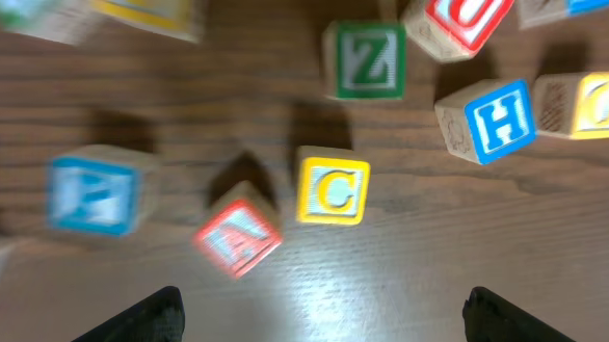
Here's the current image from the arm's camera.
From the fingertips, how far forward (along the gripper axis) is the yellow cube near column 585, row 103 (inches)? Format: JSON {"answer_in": 3.4}
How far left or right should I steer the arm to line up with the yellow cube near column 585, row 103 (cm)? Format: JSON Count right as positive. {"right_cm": 12.4}
